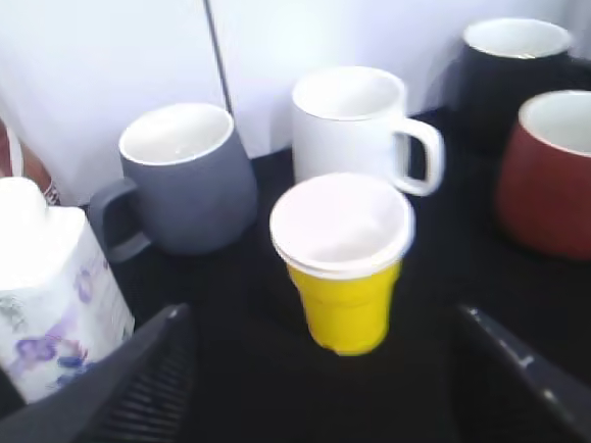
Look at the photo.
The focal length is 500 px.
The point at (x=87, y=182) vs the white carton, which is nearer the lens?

white carton

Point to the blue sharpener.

no blue sharpener visible

